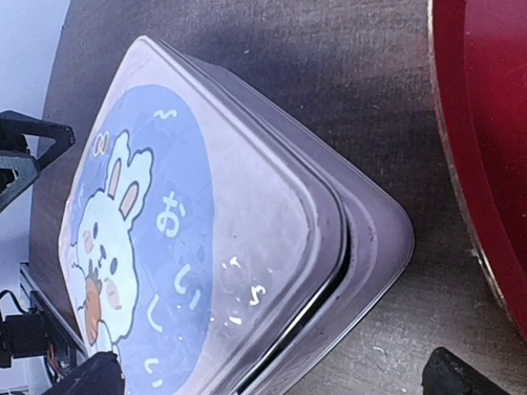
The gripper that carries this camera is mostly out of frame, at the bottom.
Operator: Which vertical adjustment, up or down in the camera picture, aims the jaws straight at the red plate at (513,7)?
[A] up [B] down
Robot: A
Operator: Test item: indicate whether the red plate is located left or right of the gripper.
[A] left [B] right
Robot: B
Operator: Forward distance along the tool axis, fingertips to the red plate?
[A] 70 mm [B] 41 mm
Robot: A
